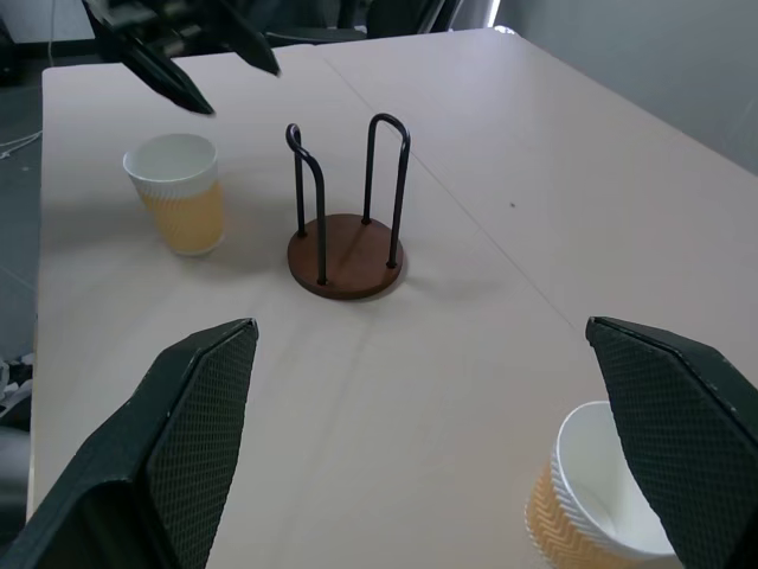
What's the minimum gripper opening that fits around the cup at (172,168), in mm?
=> 62
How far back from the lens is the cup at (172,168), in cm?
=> 40.3
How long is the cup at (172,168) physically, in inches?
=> 4.0
